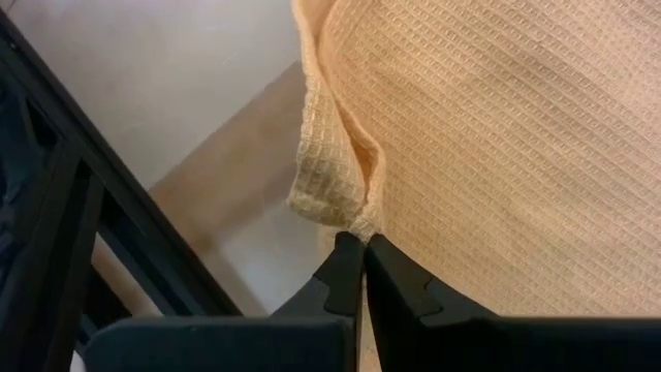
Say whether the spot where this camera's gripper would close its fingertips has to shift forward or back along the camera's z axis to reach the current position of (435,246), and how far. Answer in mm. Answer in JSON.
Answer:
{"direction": "forward", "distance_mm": 41}

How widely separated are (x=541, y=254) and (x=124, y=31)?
23.0cm

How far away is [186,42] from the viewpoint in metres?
0.164

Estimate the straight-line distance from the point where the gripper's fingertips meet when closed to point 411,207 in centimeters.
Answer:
4.8

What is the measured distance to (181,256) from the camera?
17.0cm

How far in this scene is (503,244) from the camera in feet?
0.495

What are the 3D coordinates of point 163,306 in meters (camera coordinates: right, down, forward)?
(-0.084, 0.058, 0.165)

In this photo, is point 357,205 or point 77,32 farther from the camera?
point 77,32

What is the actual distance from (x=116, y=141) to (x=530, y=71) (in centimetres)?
20.7

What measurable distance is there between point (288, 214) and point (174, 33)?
10.6 cm

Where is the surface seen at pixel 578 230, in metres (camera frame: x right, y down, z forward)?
(0.111, 0.019, 0.149)

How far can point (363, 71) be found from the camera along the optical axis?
145mm

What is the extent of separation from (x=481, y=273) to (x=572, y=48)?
10.4cm

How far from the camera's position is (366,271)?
0.297 ft

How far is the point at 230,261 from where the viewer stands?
18.1cm

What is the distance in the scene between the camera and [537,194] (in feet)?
0.487

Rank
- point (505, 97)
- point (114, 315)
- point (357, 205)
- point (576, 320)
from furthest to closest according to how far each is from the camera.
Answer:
point (114, 315) > point (505, 97) > point (357, 205) > point (576, 320)

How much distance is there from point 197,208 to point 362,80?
10.8 cm

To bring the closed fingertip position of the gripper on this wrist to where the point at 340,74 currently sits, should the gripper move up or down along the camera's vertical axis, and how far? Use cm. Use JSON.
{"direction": "up", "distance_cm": 6.7}

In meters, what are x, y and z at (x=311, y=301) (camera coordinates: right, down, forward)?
(-0.004, 0.021, 0.063)

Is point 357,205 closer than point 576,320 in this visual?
No

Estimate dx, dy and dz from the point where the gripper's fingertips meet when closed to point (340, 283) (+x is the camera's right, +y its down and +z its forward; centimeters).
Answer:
(-0.9, 0.1, -3.9)

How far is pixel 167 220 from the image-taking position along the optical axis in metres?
0.176

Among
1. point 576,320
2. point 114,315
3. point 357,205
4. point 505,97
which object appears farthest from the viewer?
point 114,315

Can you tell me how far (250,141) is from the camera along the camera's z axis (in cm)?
16.8

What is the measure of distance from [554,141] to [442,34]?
0.067m
